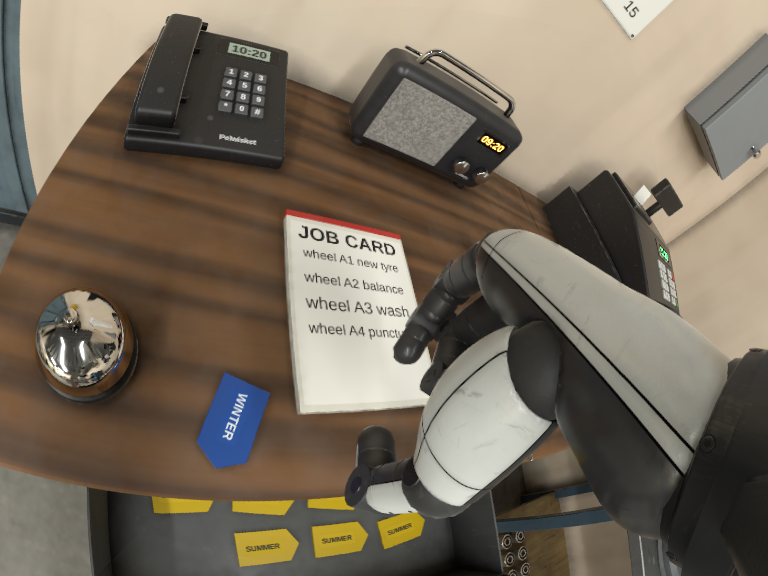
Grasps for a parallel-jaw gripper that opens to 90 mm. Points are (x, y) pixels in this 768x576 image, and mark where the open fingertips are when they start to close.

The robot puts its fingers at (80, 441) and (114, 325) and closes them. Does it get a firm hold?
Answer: No

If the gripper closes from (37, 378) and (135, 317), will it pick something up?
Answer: Yes

